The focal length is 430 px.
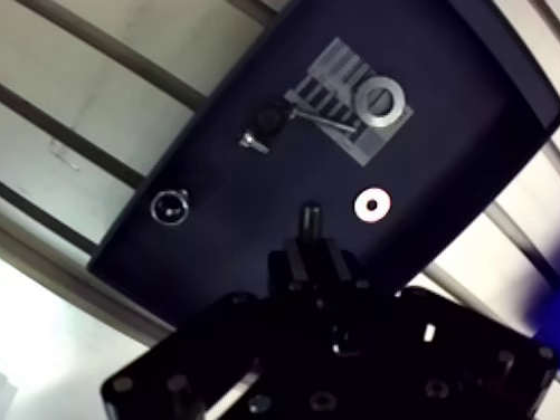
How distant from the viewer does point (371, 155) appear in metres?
0.198

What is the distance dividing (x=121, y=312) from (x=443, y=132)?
0.654ft

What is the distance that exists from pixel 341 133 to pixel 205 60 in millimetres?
69

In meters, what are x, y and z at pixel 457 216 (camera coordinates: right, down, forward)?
(0.086, 0.003, 0.194)

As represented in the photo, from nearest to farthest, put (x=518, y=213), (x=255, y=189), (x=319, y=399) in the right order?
(x=319, y=399), (x=255, y=189), (x=518, y=213)

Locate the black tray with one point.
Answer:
[454, 122]

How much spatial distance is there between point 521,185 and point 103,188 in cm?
22.8

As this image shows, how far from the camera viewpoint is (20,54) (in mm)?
168

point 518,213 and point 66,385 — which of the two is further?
point 66,385

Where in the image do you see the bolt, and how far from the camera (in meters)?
(312, 216), 0.172 meters

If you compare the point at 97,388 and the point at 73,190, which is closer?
the point at 73,190

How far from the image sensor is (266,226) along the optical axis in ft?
0.689

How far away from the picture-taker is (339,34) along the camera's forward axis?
6.78 inches

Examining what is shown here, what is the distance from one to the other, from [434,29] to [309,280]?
4.94 inches

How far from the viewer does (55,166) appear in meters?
0.195

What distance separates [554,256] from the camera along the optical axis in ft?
0.796

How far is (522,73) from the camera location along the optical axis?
161mm

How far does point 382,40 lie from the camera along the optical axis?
0.175 m

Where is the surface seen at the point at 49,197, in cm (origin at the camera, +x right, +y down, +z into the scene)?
(-12.0, -0.7, 20.1)
